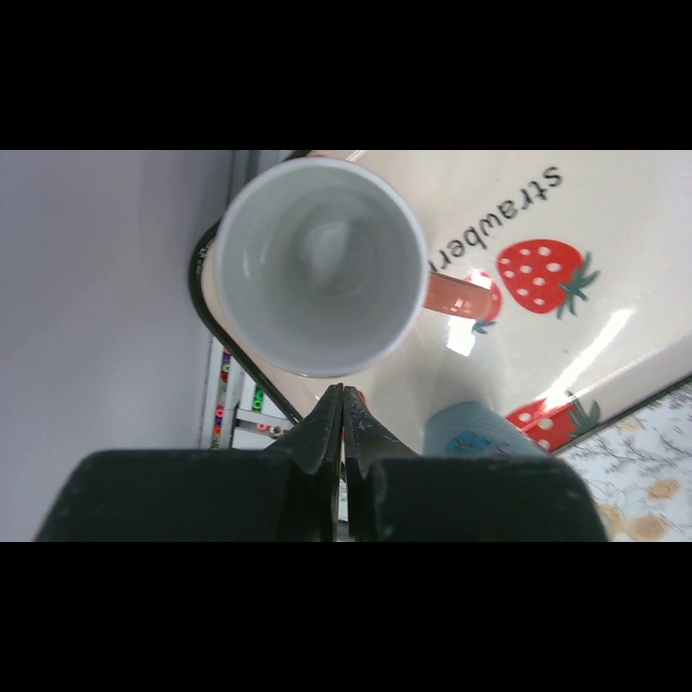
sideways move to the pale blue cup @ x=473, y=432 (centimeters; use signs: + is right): +7.5
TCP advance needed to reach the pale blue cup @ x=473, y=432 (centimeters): 1.2
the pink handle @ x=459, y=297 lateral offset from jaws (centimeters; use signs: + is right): +7.5
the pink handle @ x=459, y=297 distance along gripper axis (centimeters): 9.3
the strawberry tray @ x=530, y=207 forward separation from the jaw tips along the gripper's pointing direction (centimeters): 12.5
